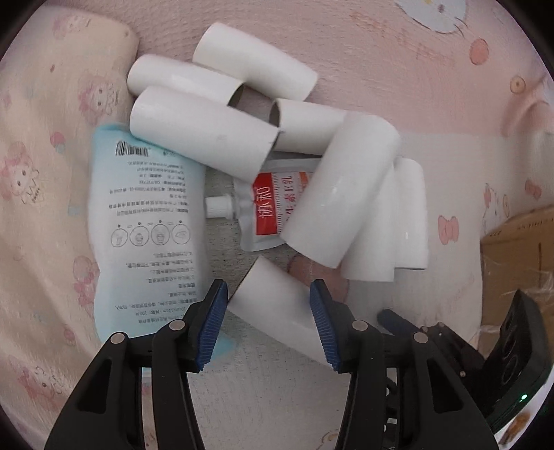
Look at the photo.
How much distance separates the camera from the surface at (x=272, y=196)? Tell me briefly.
The surface at (x=272, y=196) has a depth from the camera of 0.15 m.
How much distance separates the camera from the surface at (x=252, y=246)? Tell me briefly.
The surface at (x=252, y=246) has a depth from the camera of 0.15 m.
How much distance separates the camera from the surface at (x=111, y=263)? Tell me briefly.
The surface at (x=111, y=263) has a depth from the camera of 0.09 m.
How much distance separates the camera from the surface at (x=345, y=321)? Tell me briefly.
The surface at (x=345, y=321) has a depth from the camera of 0.08 m.
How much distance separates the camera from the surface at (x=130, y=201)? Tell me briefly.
The surface at (x=130, y=201) has a depth from the camera of 0.10 m.
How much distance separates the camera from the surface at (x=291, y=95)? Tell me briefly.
The surface at (x=291, y=95) has a depth from the camera of 0.14 m.
